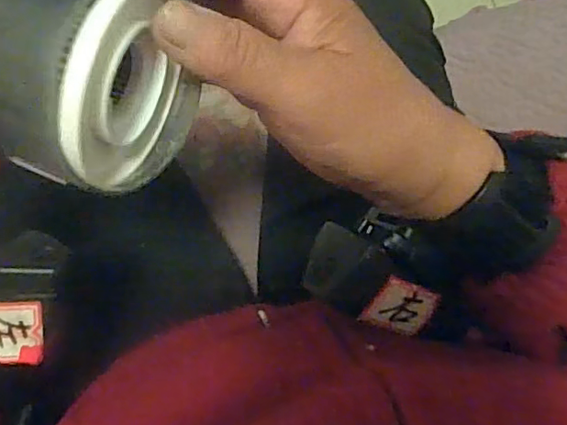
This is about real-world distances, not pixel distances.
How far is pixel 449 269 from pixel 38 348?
0.554ft

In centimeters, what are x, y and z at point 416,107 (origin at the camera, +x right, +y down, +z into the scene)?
(4.2, -3.5, 17.7)

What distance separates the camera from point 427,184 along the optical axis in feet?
0.629

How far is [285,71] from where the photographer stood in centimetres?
15.4

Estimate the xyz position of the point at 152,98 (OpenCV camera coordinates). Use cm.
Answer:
(-4.7, -4.1, 18.1)

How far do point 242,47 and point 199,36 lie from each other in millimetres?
13

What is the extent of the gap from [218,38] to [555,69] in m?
0.476

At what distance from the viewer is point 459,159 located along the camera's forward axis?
0.189m

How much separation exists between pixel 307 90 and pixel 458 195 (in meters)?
0.071

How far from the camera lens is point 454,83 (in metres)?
0.527

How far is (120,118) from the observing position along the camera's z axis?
17.5cm

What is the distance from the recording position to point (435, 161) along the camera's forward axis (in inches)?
7.32

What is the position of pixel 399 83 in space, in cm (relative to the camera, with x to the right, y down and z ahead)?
(3.7, -4.3, 17.6)

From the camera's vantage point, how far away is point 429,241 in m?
0.218

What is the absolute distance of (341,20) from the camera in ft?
0.559

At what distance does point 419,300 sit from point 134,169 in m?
0.124

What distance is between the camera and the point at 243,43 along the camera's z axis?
0.493ft
